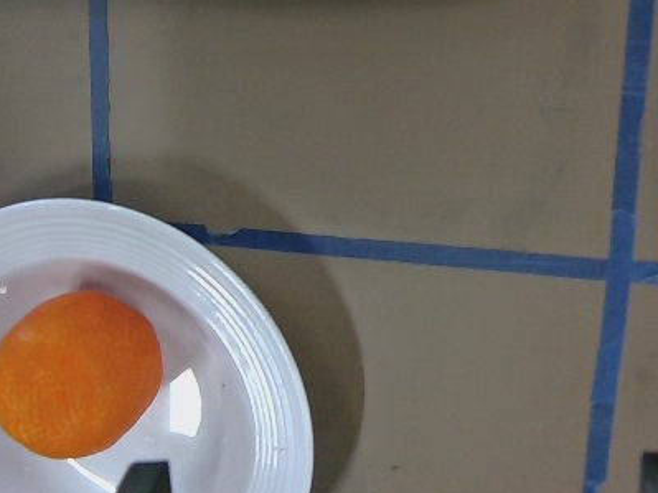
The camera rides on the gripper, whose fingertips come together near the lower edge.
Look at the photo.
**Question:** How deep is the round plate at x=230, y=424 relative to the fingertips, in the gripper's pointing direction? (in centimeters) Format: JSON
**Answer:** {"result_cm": 21.0}

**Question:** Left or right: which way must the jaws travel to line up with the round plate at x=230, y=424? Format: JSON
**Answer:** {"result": "left"}

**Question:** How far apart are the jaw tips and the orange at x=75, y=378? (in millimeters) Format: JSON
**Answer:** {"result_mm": 209}

